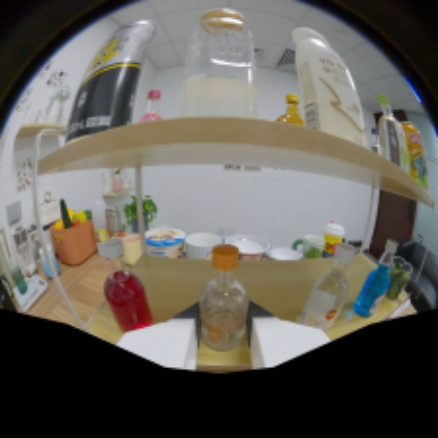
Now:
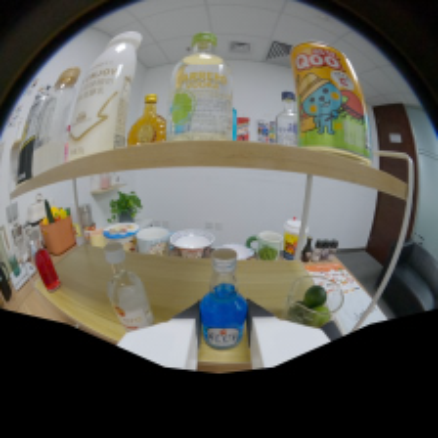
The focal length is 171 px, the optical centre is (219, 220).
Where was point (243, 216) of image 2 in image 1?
[255, 220]
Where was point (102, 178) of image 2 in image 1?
[114, 181]
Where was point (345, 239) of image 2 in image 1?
hidden
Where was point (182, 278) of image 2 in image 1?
[305, 279]
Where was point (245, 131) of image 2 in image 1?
hidden
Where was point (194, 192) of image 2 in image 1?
[206, 197]
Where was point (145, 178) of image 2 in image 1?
[155, 182]
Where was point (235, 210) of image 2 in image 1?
[247, 215]
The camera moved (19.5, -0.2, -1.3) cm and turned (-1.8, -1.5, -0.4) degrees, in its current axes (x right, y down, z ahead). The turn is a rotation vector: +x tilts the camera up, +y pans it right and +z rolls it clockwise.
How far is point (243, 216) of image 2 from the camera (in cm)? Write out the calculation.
In image 1: (255, 220)
Lens distortion: small
With the camera's turn undone = (255, 220) rotated by (1.8, 1.5, 0.4) degrees = (260, 215)
Disparity in x = 260 - 243 = 17 px
Pixels from centre = 260 - 219 = 41 px
Depth = (focal length * move right - pixels from centre * move ahead) / disparity = (171 * 19.5 - 41 * (-1.3)) / 17 = (3334.5 - (-53.3)) / 17 = 3387.8 / 17 = 199.3 cm
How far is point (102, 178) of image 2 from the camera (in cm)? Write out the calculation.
In image 1: (114, 181)
Lens distortion: too large to triangulate
Depth by eye ≈ 116.7 cm
